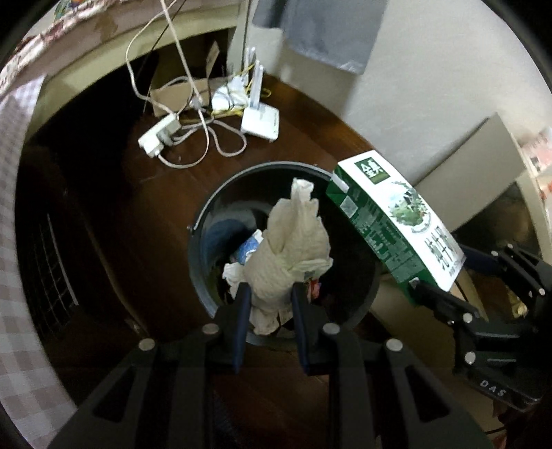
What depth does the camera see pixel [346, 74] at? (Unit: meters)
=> Around 0.433 meters
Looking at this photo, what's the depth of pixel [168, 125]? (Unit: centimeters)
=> Around 50.0 centimeters
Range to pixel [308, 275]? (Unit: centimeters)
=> Around 12.0 centimeters
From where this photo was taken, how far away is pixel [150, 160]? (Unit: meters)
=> Around 0.521 meters
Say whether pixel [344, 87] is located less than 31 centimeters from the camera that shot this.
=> No
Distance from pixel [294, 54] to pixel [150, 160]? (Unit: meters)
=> Around 0.559 meters
